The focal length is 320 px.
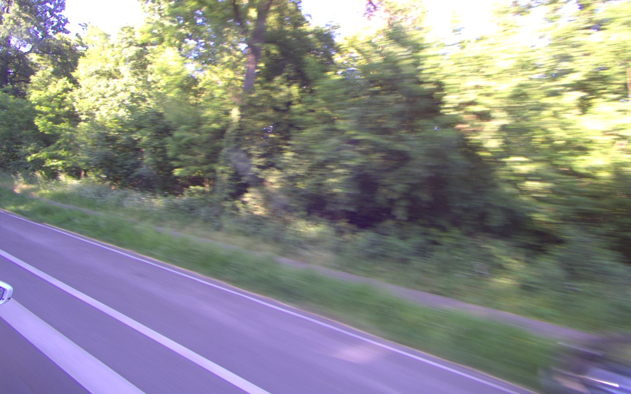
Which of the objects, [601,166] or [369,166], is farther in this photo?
[601,166]

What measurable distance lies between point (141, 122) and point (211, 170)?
470 cm

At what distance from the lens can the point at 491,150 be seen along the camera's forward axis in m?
8.27

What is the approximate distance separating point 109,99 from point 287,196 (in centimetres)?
2138

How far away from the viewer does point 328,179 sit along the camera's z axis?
1061 centimetres

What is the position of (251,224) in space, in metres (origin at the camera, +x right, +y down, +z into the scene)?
(-2.47, 0.68, 12.23)

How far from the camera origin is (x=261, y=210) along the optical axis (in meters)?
13.0

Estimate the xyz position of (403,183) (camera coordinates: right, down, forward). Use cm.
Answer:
(233, -58, 880)

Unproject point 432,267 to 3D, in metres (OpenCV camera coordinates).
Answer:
(2.94, 1.52, 8.27)

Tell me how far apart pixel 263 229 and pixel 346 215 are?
2.80m

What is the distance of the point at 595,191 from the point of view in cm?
1064

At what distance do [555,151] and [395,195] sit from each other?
8.18 meters

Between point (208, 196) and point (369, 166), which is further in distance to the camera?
point (208, 196)

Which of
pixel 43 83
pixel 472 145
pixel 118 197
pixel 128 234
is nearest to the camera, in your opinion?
pixel 128 234

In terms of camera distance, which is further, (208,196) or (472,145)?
(208,196)

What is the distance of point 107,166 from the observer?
60.7 feet

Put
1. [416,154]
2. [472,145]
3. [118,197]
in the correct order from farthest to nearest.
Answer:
[118,197] > [472,145] > [416,154]

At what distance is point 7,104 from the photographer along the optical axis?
23.0m

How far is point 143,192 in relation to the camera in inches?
648

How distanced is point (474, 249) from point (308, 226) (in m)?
5.02

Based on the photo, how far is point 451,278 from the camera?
7740mm

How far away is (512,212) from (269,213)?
8.14 m

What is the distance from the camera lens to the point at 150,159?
15.8m
